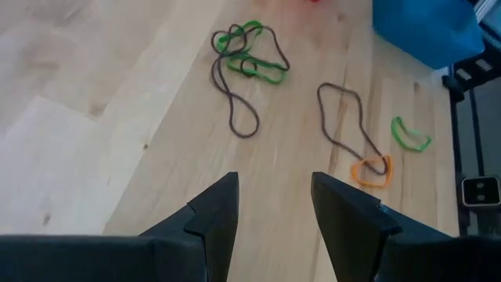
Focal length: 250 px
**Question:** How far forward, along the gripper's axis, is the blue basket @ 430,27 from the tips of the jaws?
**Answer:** 0.336 m

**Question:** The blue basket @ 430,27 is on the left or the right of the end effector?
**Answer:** right

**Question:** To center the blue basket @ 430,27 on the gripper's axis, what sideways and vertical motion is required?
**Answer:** right: 0.268 m, up: 0.093 m

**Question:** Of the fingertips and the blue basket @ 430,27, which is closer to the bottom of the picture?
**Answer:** the fingertips

